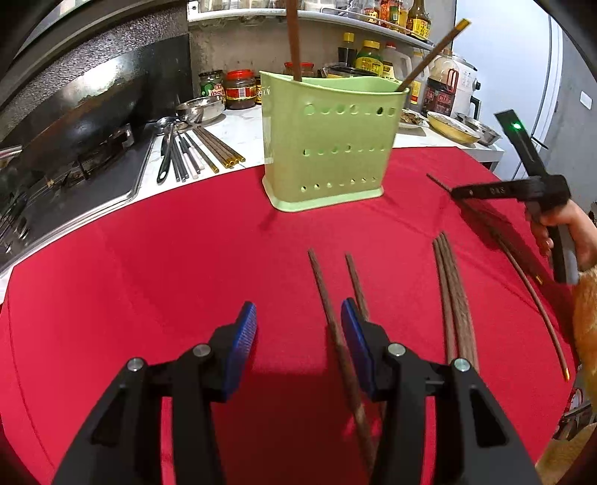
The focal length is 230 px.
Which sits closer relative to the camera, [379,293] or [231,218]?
[379,293]

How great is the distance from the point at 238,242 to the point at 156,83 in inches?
23.06

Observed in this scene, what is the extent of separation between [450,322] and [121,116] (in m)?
0.564

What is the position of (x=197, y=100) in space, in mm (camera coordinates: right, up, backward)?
(-252, 379, -446)

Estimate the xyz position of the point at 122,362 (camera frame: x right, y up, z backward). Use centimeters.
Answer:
(-13.3, -8.5, -12.1)

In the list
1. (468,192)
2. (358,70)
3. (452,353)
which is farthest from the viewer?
(358,70)

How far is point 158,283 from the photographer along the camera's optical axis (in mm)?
170

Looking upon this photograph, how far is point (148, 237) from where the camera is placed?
20.3 centimetres

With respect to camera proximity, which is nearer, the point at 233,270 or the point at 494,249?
the point at 233,270

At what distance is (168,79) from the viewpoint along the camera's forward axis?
41.4cm

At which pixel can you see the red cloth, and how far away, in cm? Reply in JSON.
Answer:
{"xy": [187, 261], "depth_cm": 18.7}

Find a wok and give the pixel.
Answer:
(75, 123)

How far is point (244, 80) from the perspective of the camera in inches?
18.27

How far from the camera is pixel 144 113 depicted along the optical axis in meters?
0.448

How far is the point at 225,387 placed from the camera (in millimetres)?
65

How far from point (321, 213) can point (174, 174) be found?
224mm

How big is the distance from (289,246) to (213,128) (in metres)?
0.385

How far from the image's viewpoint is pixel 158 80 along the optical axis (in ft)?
1.311

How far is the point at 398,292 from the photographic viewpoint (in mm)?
175

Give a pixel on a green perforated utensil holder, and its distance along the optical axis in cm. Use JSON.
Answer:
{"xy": [328, 146], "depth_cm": 18.8}
